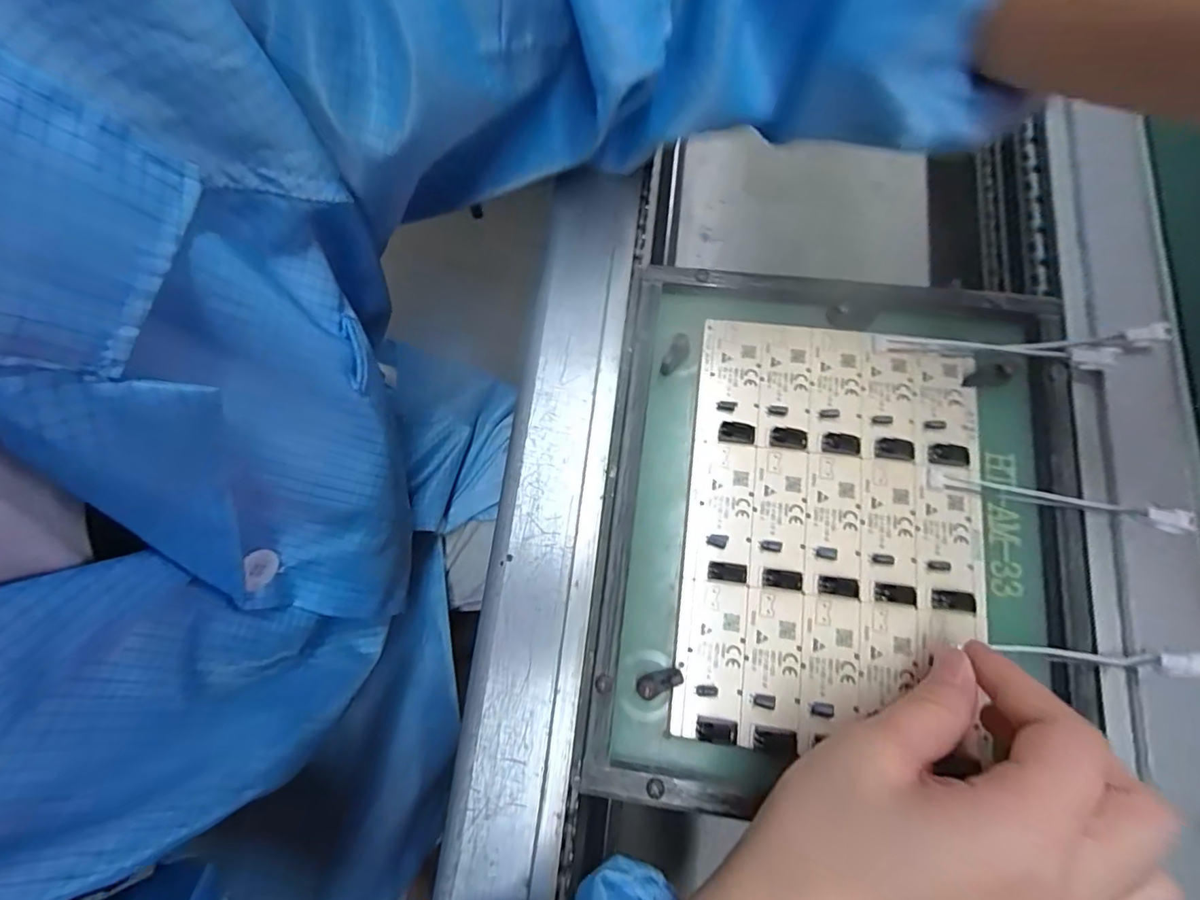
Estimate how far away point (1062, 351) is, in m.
0.235
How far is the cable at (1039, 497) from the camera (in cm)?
22.7
